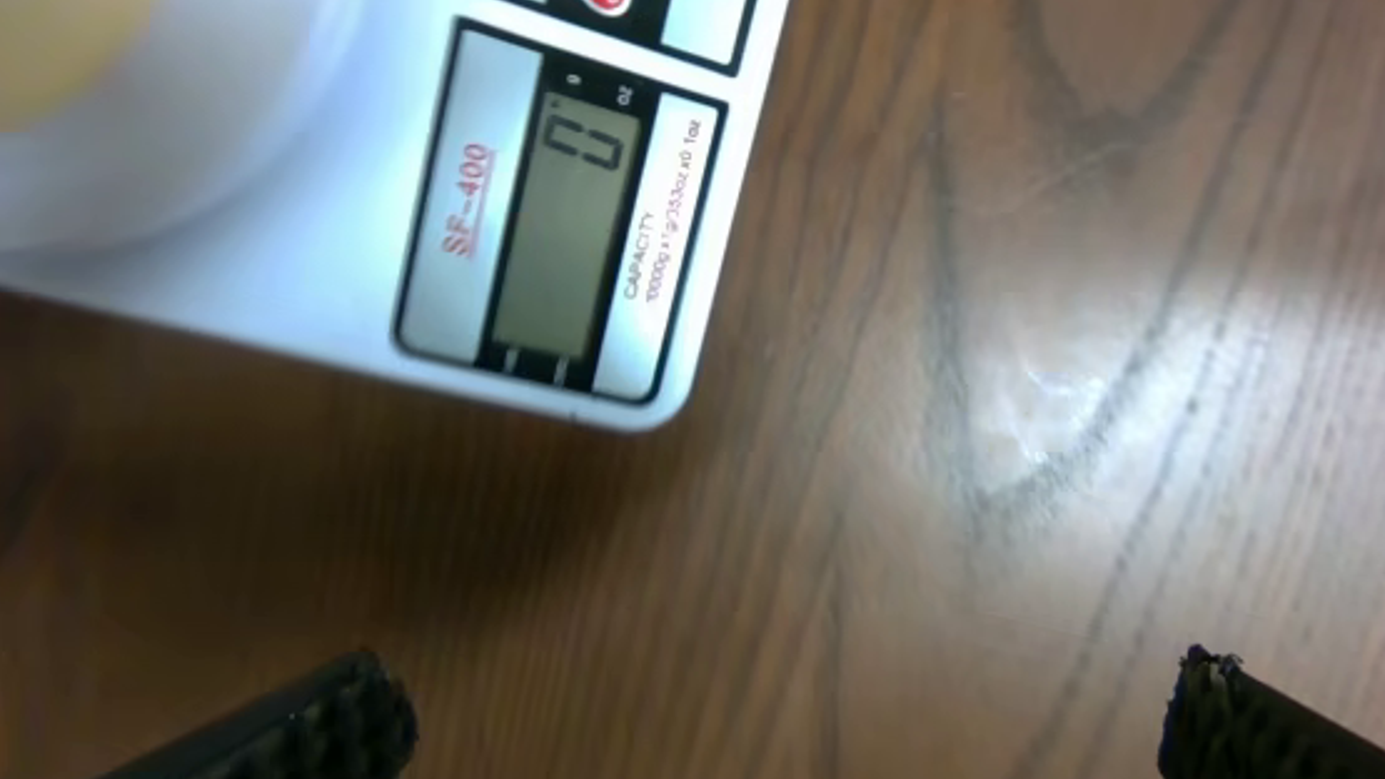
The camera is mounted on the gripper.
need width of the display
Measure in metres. That'd be about 0.020 m.
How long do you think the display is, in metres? It's 0.052 m long.
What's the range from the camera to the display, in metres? The depth is 0.168 m.
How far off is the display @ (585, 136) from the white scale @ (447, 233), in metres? Around 0.035 m.
